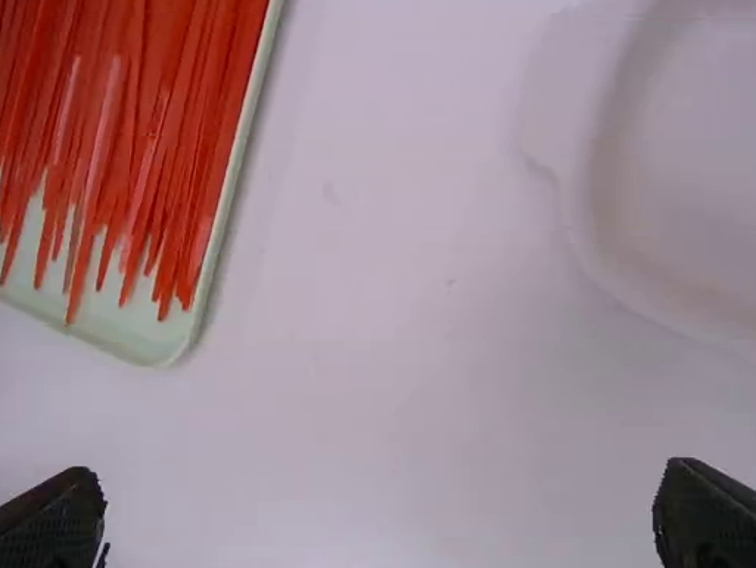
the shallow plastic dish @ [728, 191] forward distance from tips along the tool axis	6.0 in.
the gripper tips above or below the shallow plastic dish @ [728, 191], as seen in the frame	Below.
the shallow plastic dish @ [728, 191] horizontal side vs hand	Right.
